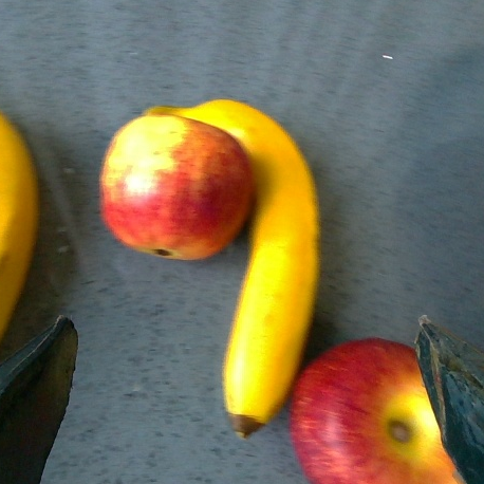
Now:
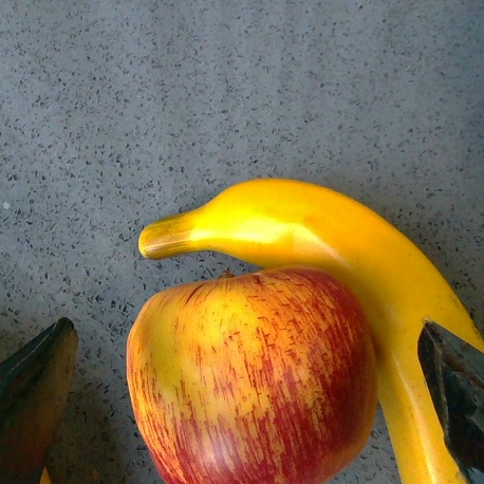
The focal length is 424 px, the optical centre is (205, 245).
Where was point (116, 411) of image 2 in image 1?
[88, 202]
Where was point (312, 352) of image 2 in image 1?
[208, 157]
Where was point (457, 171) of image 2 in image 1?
[375, 161]
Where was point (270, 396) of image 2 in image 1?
[175, 165]
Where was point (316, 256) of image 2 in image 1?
[246, 150]
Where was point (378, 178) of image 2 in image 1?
[322, 143]
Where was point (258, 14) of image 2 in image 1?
[295, 10]
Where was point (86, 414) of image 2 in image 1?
[68, 197]
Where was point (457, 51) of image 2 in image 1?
[420, 89]
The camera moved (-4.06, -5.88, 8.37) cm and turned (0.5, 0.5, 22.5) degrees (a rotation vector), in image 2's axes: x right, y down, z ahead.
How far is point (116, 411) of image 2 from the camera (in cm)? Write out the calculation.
Same point in image 1: (88, 202)
Lens distortion: small
Corrected for the turn = (88, 202) rotated by (-0.5, -0.5, -22.5) degrees = (77, 254)
Parallax in y = 254 - 411 = -157 px
Pixels from centre = 254 - 245 = 9 px
Depth = (focal length * move down - pixels from centre * move ahead) / parallax = (424 * (-5.88) - 9 * 8.37) / (-157) = (-2493.12 - 75.33) / (-157) = -2568.45 / (-157) = 16.4 cm
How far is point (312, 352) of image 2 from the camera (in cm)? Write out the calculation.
Same point in image 1: (208, 157)
Lens distortion: small
Corrected for the turn = (208, 157) rotated by (-0.5, -0.5, -22.5) degrees = (171, 167)
Parallax in y = 167 - 352 = -185 px
Pixels from centre = 167 - 245 = -78 px
Depth = (focal length * move down - pixels from centre * move ahead) / parallax = (424 * (-5.88) - (-78) * 8.37) / (-185) = (-2493.12 - (-652.86)) / (-185) = -1840.26 / (-185) = 9.9 cm
